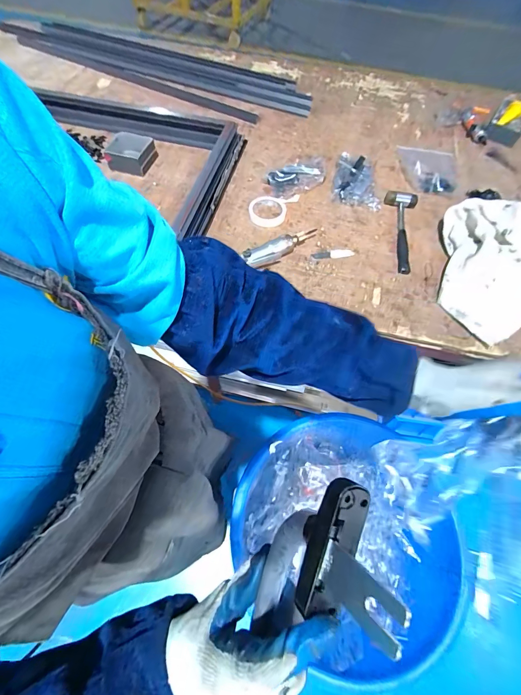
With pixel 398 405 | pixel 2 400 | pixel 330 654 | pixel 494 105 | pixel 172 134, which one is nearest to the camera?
pixel 2 400

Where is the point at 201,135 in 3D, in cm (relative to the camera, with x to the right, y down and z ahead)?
(-17.5, -62.5, 89.7)

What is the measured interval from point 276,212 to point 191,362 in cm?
63.0

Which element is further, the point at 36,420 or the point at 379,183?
the point at 379,183

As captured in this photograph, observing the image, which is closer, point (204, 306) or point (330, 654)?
point (204, 306)

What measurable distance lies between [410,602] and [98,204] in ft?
2.935

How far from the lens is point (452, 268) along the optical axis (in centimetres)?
70.5

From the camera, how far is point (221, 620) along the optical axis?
0.745ft

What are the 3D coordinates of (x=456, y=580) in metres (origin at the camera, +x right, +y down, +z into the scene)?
(0.399, 0.474, 0.620)

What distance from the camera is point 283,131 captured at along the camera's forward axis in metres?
0.989

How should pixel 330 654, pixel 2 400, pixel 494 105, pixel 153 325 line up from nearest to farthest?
1. pixel 2 400
2. pixel 153 325
3. pixel 330 654
4. pixel 494 105

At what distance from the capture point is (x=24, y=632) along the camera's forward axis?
0.202 meters

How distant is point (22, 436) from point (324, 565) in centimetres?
19.0

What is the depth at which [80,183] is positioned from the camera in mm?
175

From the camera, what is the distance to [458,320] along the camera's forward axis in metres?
0.651

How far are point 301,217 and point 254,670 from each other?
2.752ft

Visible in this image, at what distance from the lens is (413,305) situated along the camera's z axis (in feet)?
2.246

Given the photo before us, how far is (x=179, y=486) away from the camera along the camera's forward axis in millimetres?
407

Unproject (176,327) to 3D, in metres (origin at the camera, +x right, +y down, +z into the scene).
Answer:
(-0.073, -0.017, 0.263)

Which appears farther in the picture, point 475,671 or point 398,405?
point 475,671

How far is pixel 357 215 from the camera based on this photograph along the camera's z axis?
816 millimetres

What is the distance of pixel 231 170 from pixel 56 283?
0.828 meters

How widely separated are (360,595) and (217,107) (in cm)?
126.0
